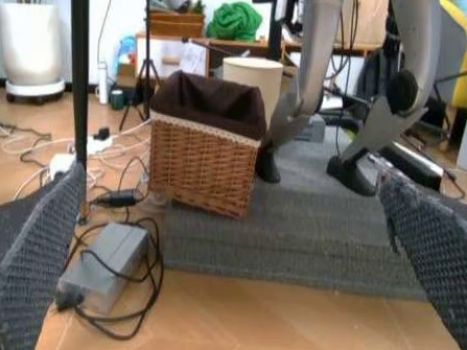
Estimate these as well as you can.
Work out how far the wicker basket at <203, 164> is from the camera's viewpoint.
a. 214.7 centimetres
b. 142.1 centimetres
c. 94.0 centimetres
c

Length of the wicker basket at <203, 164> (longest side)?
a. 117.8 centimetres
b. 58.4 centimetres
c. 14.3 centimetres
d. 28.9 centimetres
d

